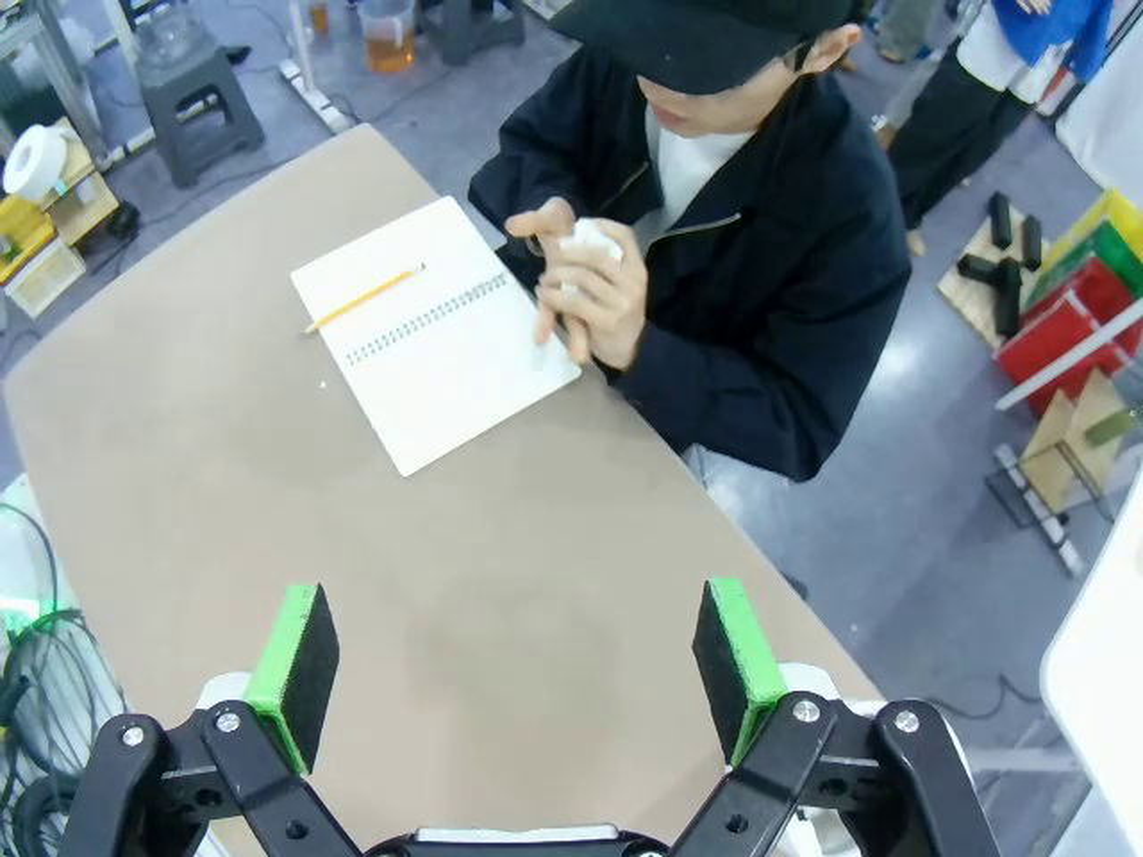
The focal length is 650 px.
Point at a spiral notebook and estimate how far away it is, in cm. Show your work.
Pixel: (438, 357)
Edges: (346, 377), (515, 280)
Span in the image = √((515 - 346)² + (377 - 280)²) = 195 px
True span ≈ 20.8 cm
Distance = focal length × true span / span in the image = 650 × 20.8 / 195 = 69.3 cm
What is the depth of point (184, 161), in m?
1.636
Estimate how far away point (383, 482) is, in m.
0.606
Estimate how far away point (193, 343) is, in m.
0.632
